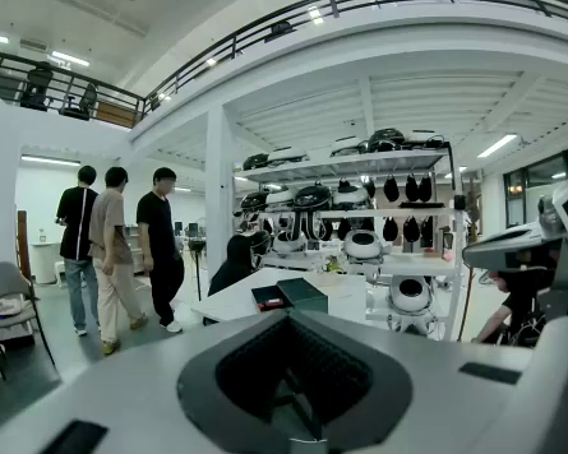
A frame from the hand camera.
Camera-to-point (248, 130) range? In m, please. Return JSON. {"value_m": 2.99}
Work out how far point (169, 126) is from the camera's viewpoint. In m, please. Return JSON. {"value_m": 2.34}
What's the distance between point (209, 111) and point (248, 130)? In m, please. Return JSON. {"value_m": 1.14}
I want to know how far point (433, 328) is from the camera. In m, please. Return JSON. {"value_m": 1.44}
